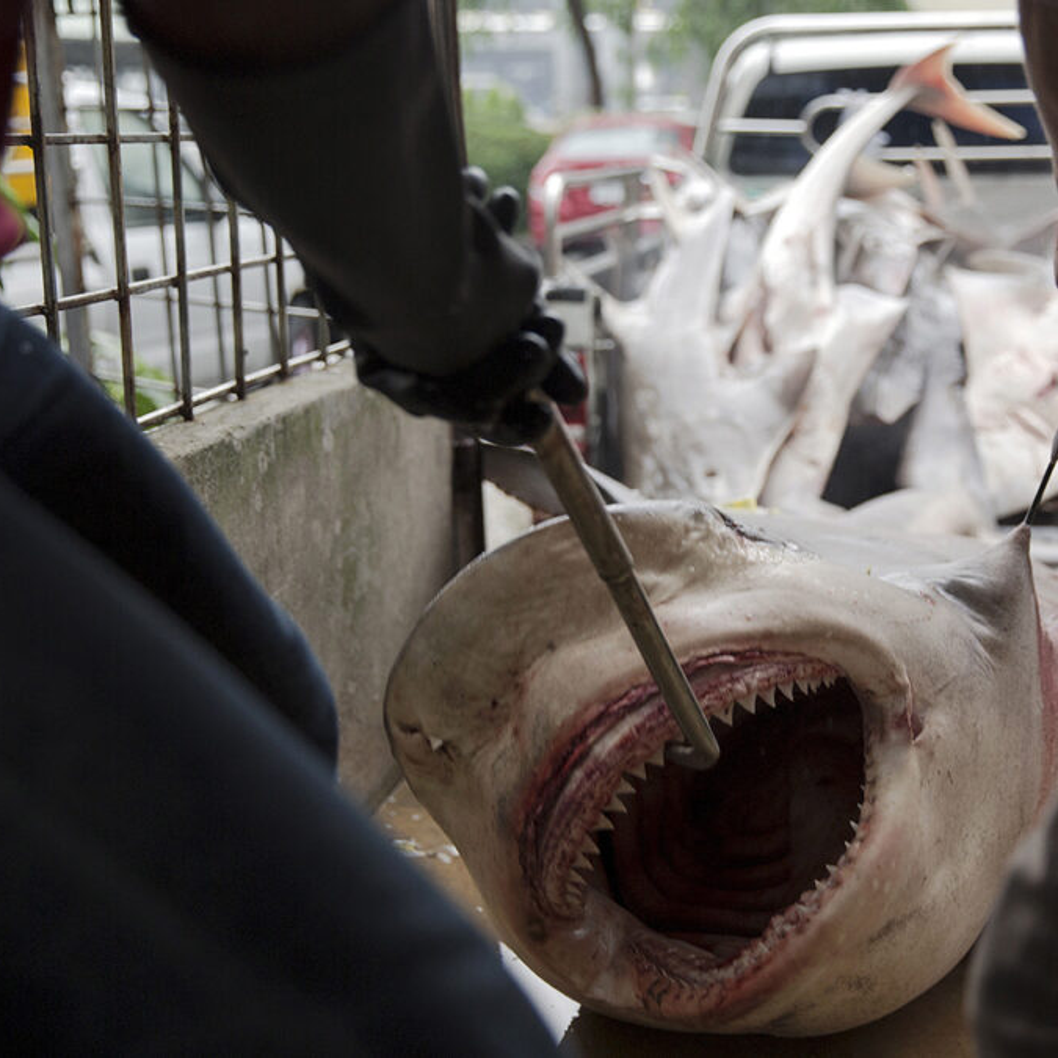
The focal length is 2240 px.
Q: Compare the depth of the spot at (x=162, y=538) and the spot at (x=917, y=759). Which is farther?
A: The spot at (x=917, y=759)
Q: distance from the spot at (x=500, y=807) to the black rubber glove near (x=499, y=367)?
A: 0.61 m
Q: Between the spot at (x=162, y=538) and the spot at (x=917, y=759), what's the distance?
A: 0.76 m
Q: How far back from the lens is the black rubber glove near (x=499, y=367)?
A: 1.54 m
